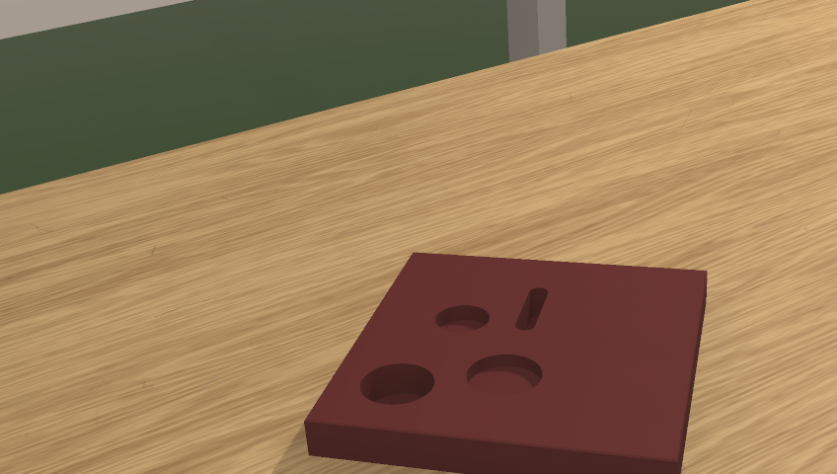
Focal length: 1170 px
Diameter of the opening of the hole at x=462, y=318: 1.9 cm
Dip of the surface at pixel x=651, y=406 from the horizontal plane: 0°
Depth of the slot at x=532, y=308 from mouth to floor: 1.1 cm
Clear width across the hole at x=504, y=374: 2.4 cm
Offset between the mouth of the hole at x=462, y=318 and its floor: 0.6 cm
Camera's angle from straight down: 65°
